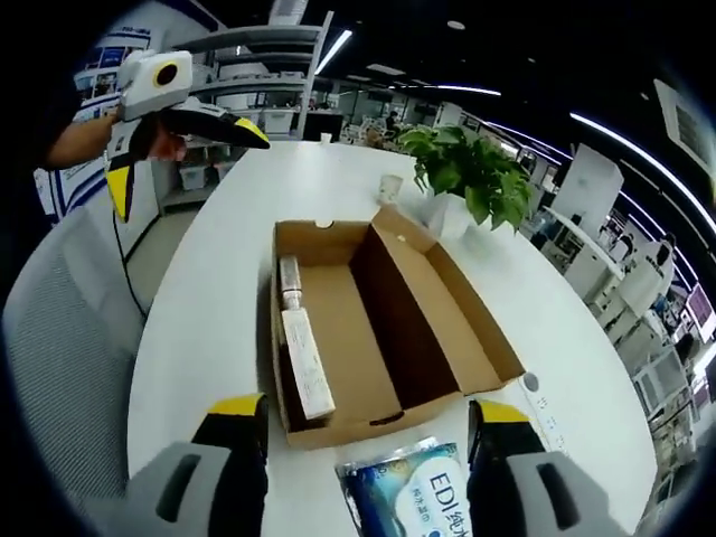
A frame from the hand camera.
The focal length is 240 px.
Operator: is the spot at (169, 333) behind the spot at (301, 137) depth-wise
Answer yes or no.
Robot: No.
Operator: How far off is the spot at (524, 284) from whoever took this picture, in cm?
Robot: 54.2 centimeters.
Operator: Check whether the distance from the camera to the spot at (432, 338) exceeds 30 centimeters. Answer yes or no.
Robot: No.
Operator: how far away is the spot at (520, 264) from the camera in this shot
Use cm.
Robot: 63.2 centimeters.
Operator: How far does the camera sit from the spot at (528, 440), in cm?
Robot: 6.0 centimeters.
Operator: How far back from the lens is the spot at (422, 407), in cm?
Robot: 17.1 centimeters.
